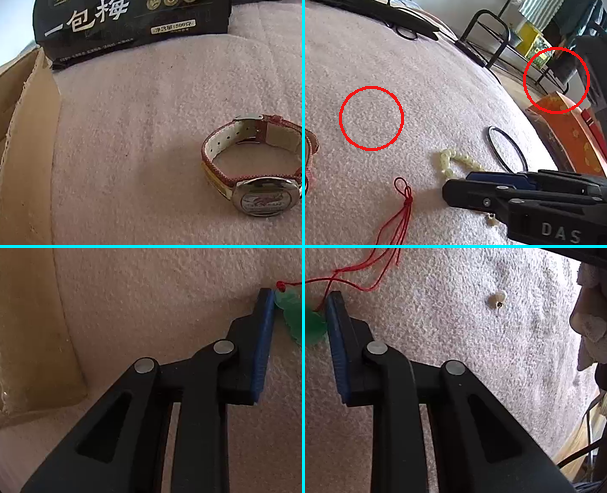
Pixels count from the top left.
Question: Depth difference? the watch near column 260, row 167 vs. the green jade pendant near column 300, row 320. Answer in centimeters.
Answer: 2.6 cm

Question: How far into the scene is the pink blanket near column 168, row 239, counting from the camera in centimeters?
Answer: 11.8 cm

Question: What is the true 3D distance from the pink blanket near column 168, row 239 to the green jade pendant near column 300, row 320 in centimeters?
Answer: 7.5 cm

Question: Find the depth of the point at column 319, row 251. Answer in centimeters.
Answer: 13.1 cm

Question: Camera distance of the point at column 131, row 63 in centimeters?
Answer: 15.8 cm

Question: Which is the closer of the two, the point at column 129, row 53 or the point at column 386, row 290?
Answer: the point at column 386, row 290

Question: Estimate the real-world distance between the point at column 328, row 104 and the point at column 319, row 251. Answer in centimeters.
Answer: 11.2 cm

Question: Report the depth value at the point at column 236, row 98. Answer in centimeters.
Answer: 15.7 cm

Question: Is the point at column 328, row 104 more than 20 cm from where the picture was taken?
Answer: no

